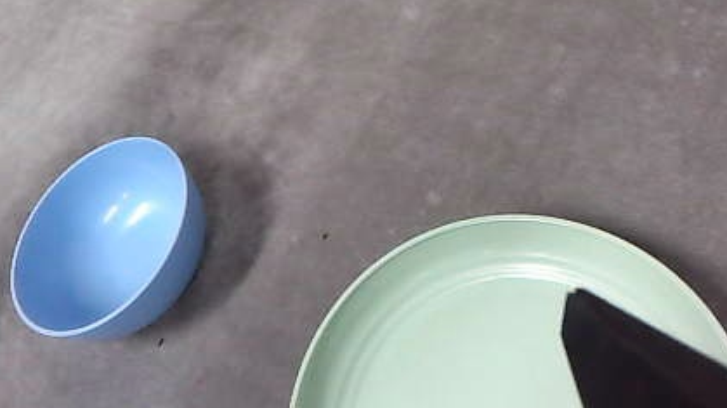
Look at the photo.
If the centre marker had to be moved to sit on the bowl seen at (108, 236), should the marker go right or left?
left
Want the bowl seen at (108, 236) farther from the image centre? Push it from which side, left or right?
right
